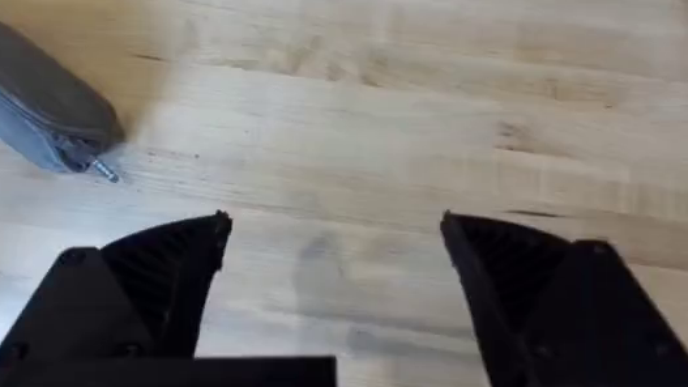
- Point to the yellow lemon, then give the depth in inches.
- No yellow lemon in view, so I can't say.
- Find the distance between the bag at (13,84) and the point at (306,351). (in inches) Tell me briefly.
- Taking depth into account, the bag at (13,84) and the point at (306,351) are 13.2 in apart.
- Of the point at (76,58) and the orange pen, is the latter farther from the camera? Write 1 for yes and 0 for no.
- No orange pen in view, so I can't say.
